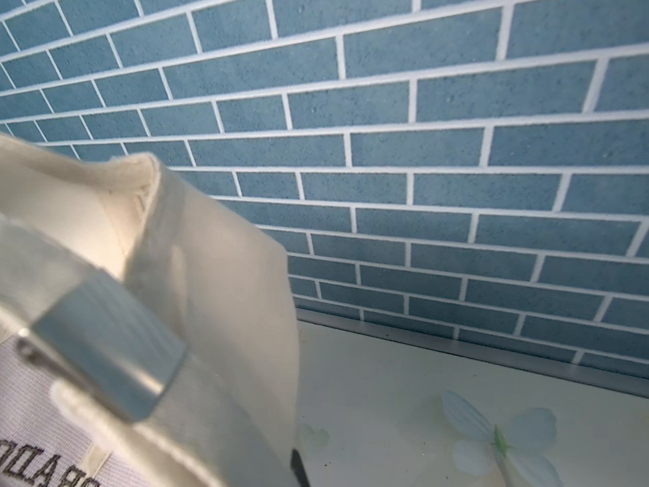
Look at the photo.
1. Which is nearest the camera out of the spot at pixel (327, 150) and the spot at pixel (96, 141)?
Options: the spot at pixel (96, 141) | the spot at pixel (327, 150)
the spot at pixel (327, 150)
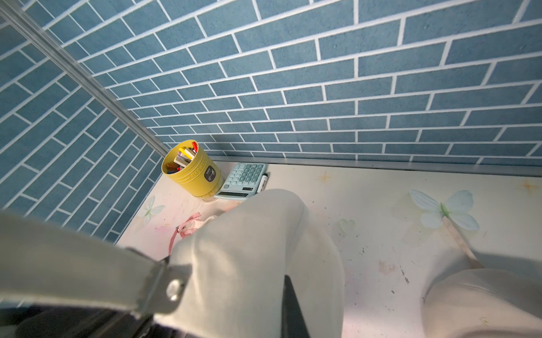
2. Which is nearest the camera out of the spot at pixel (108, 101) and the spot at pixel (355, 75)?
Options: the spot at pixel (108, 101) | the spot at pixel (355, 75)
the spot at pixel (355, 75)
